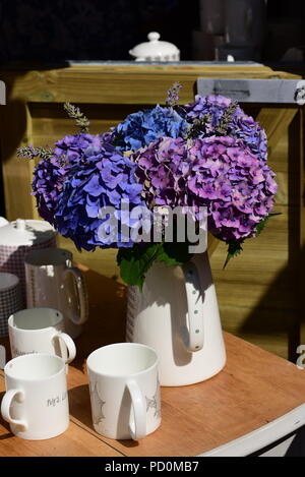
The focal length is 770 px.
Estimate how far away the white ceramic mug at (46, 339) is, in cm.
134.8
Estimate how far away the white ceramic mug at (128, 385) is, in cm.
117.5
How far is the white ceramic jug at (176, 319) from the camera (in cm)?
130.1
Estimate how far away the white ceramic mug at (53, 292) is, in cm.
150.9
